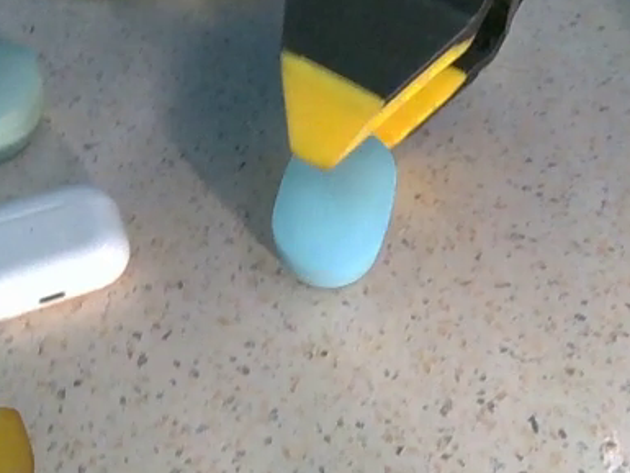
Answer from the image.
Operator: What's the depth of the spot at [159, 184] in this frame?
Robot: In camera coordinates, the spot at [159, 184] has a depth of 26.7 cm.
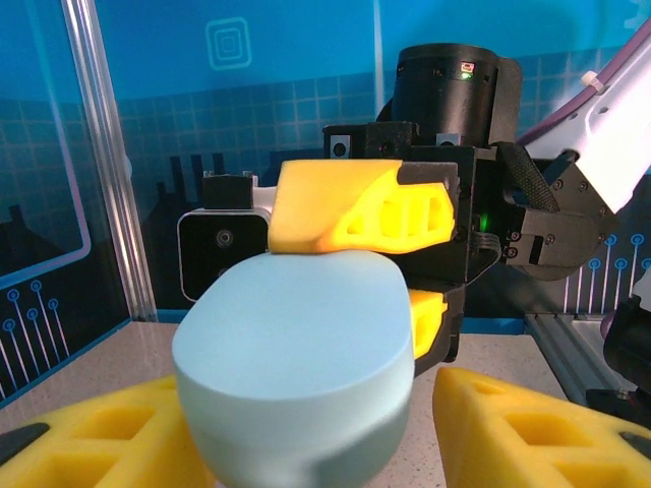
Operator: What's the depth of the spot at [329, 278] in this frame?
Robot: In camera coordinates, the spot at [329, 278] has a depth of 7.6 cm.
